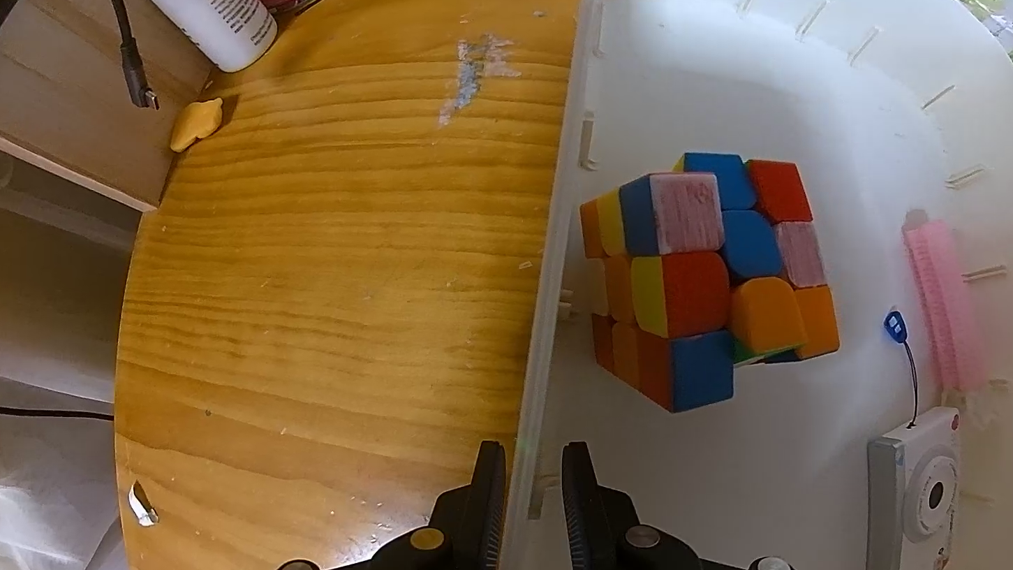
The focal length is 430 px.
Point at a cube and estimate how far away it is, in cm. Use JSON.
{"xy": [680, 293], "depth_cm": 11.2}
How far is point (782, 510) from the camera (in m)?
0.169
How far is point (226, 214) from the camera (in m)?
0.200
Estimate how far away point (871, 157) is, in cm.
18.7
